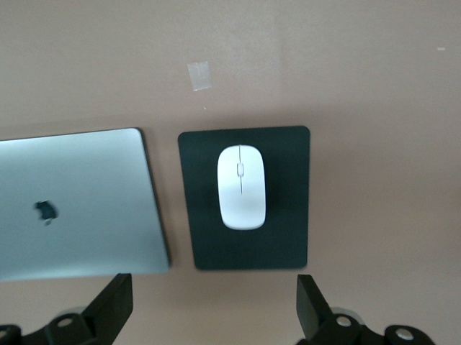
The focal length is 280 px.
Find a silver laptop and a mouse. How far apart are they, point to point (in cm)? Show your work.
Silver laptop: pixel (79, 212), depth ≈ 37.9 cm
Mouse: pixel (240, 164), depth ≈ 34.8 cm
Difference across the image ≈ 22.8 cm
Depth difference = 37.9 - 34.8 = 3.1 cm
Distance = sqrt(difference across the image^2 + depth difference^2) = sqrt(22.8^2 + 3.1^2) = 23.0 cm
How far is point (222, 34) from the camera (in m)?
0.308
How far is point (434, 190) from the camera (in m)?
0.355
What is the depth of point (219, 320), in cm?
44.4
